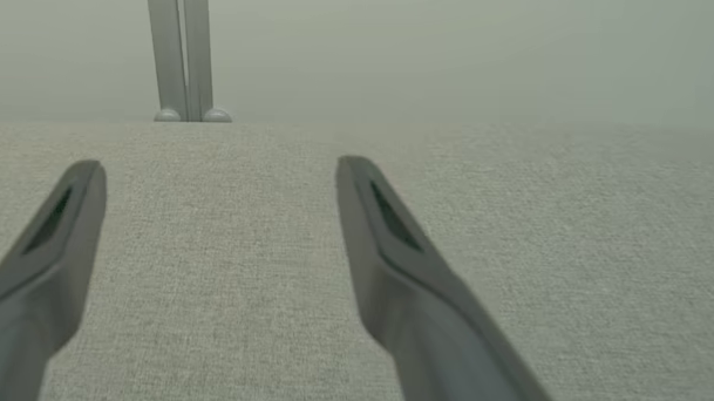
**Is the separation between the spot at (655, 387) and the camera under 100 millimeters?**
no

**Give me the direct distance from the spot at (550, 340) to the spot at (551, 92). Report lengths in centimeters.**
54.3

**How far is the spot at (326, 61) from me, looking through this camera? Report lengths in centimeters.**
73.2

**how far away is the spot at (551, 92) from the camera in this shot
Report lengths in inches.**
30.8

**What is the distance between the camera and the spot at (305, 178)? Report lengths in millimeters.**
391

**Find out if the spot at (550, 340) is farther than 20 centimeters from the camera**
yes

